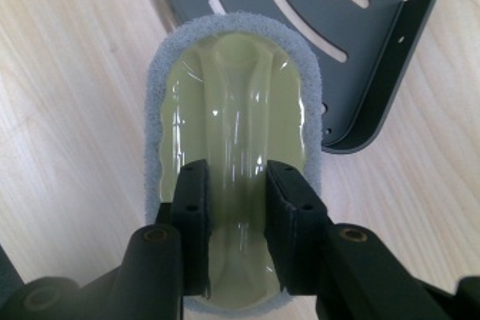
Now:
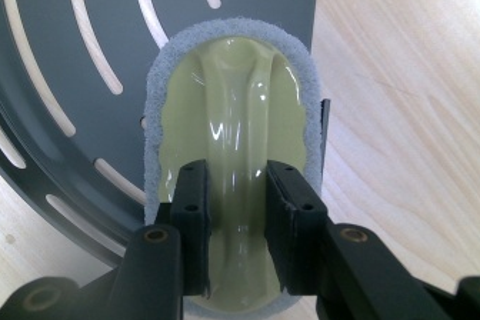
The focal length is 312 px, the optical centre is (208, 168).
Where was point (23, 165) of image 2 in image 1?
out of view
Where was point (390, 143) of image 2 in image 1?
[463, 61]
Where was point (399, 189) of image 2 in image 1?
[456, 104]
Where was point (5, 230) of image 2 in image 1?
[111, 39]
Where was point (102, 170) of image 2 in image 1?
[214, 9]
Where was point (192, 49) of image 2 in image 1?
moved
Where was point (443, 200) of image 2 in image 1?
out of view
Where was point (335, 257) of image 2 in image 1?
on the gripper
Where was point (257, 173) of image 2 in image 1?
moved
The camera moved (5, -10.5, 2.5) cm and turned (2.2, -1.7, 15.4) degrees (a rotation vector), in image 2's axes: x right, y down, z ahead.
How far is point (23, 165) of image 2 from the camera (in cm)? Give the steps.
Same point in image 1: out of view, so can't triangulate
Depth by eye ≈ 18.7 cm
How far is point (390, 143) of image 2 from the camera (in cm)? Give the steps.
Same point in image 1: (463, 61)
Lens distortion: small
With the camera's turn undone = (463, 61) rotated by (-2.2, 1.7, -15.4) degrees = (438, 7)
Shift in y = 7 - 143 = -136 px
Pixels from centre = 7 - 168 = -161 px
Depth = (focal length * move down - pixels from centre * move ahead) / shift = (312 * (-10.5) - (-161) * 2.5) / (-136) = (-3276 - (-402.5)) / (-136) = -2873.5 / (-136) = 21.1 cm
